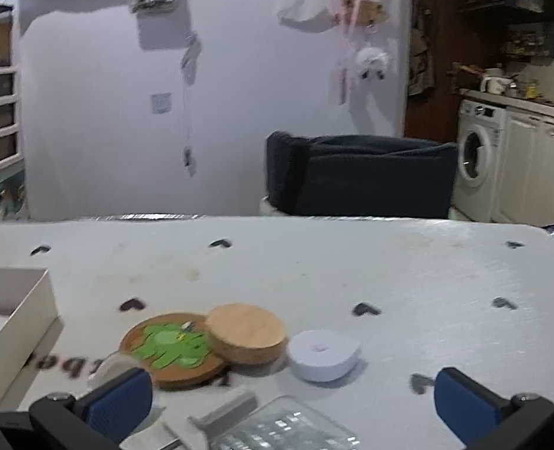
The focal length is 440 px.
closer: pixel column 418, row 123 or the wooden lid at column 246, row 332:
The wooden lid at column 246, row 332.
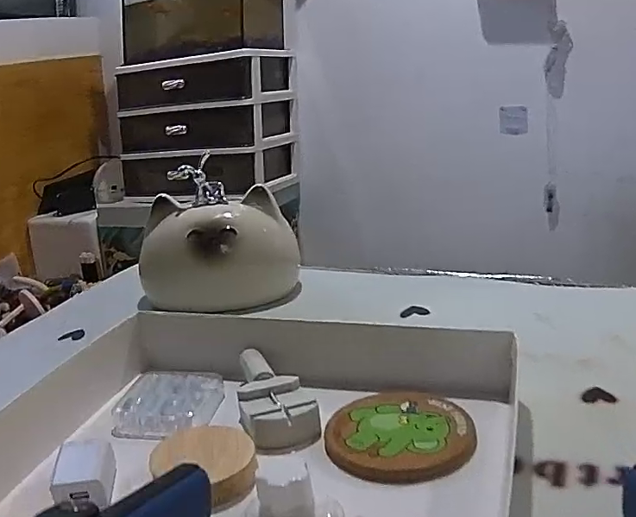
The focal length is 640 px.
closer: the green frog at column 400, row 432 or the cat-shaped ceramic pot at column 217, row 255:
The green frog.
